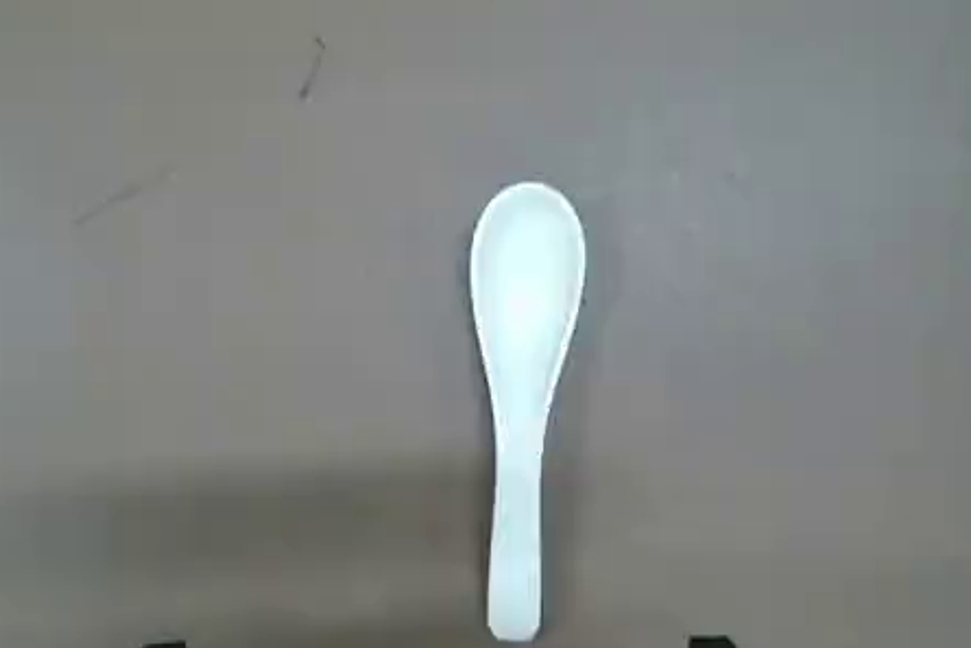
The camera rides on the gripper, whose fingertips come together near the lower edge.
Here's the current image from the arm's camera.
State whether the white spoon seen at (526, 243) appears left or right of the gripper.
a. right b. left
a.
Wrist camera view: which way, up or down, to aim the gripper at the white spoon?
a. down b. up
b.
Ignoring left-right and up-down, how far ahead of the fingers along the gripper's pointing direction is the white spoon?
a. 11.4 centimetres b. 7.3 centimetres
a.
